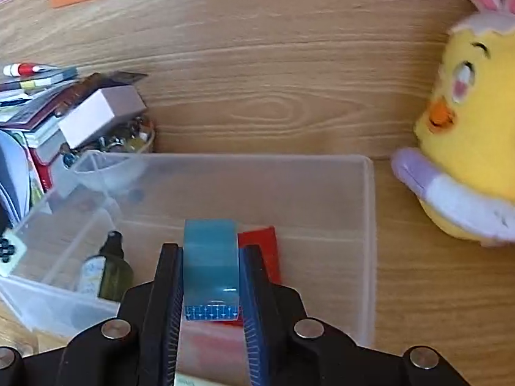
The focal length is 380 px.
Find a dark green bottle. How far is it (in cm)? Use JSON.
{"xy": [106, 273], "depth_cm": 26.6}
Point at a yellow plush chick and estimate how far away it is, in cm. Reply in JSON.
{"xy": [493, 165], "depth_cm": 19.5}
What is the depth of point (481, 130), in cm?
20.1
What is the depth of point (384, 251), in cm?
28.2
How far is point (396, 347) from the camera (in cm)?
20.8
